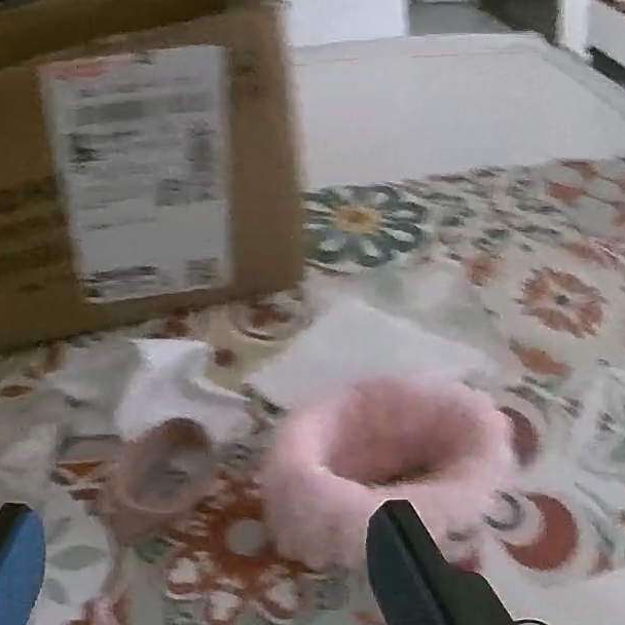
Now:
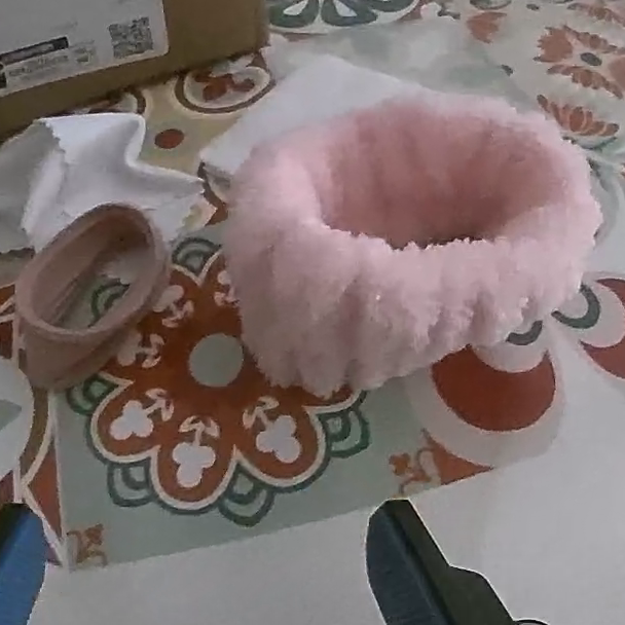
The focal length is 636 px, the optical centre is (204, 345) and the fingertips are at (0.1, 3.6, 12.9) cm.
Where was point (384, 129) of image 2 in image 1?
[375, 397]
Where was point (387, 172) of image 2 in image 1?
[373, 424]
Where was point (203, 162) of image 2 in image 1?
[248, 385]
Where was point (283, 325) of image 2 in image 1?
[291, 529]
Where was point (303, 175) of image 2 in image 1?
[315, 428]
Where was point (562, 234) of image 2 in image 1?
[483, 480]
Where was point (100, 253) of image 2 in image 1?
[169, 448]
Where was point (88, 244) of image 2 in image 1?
[162, 442]
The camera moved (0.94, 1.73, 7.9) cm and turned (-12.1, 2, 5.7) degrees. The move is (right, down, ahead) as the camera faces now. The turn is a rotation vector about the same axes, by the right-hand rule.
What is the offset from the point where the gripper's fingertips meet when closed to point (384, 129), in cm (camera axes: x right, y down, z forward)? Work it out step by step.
Same point in image 1: (375, 397)
Lens distortion: too large to triangulate
Depth ≈ 13.8 cm
Right of the camera ≈ 4.2 cm
Down from the camera ≈ -5.1 cm
Offset = (right, down, depth) - fingertips = (4.2, -5.1, 13.8) - (0.1, 3.6, 12.9) = (4.1, -8.7, 0.9) cm
Between the fingers? no
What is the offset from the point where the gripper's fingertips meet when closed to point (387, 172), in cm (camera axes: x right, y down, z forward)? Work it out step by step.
Same point in image 1: (373, 424)
Lens distortion: too large to triangulate
Depth ≈ 14.1 cm
Right of the camera ≈ 4.3 cm
Down from the camera ≈ -4.1 cm
Offset = (right, down, depth) - fingertips = (4.3, -4.1, 14.1) - (0.1, 3.6, 12.9) = (4.2, -7.7, 1.2) cm
Between the fingers? no
